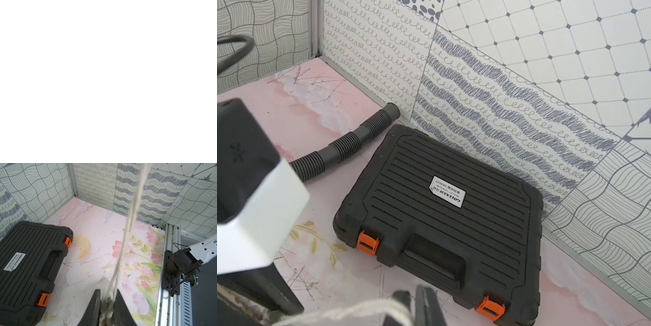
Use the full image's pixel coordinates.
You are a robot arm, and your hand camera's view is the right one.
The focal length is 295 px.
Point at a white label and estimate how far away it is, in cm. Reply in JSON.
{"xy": [448, 190], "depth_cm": 59.0}
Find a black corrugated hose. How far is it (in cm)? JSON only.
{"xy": [348, 142], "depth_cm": 66.4}
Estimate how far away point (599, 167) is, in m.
0.563
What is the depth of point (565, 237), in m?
0.678
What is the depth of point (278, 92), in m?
0.773
